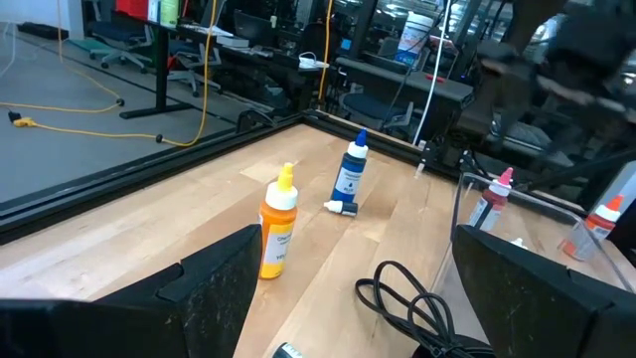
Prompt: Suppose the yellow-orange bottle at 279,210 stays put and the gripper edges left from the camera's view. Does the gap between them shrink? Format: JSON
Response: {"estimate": "yes"}

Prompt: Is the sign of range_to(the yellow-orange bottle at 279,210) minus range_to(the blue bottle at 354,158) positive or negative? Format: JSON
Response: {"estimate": "negative"}

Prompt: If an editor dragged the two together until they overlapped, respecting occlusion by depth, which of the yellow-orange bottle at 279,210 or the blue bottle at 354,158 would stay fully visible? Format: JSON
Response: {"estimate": "the yellow-orange bottle"}

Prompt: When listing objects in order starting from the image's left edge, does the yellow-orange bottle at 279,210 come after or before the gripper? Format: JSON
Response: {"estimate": "before"}

